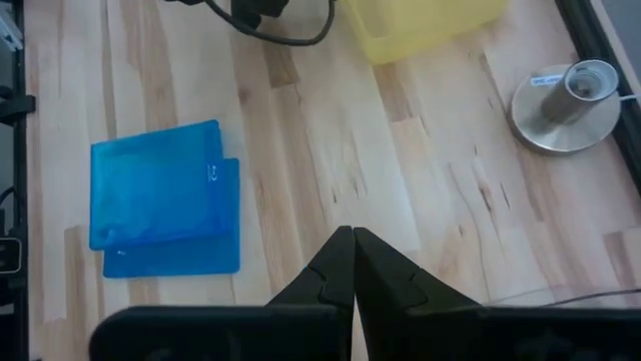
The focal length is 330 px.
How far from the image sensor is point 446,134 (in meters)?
0.38

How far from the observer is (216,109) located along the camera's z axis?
16.70 inches

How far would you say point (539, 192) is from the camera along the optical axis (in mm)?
349

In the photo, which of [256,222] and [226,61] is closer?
[256,222]

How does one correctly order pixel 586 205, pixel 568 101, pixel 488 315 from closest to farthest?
pixel 488 315
pixel 568 101
pixel 586 205

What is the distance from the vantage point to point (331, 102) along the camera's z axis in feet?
1.32

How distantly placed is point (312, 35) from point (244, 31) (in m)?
0.09

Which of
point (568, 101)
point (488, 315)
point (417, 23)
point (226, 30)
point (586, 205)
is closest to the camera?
point (488, 315)

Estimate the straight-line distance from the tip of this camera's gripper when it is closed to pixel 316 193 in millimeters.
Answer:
276

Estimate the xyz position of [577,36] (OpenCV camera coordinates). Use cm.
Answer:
(29.6, -16.9, 37.1)

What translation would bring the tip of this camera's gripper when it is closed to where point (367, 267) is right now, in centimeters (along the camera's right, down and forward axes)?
(0.1, 0.2, -2.8)

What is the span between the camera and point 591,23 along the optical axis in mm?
369

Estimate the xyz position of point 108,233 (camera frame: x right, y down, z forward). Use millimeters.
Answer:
(-255, 60, 386)

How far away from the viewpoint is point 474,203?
1.170 ft

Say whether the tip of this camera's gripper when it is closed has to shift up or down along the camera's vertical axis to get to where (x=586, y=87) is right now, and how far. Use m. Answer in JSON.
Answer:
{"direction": "up", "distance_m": 0.103}

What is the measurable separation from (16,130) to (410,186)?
55.4 centimetres

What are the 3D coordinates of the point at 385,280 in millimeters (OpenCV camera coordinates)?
(13, 20, 68)

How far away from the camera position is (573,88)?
291 millimetres

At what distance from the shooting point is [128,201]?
39.2cm

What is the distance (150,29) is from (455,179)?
46.3 cm

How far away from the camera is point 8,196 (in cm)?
44.2

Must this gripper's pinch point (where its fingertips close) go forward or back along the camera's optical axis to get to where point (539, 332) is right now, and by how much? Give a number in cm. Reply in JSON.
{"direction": "back", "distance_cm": 7.4}

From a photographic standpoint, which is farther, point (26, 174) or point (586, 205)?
point (26, 174)

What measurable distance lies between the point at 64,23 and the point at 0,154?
21.5cm

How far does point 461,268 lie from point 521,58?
0.834ft

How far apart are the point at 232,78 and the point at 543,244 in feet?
1.36
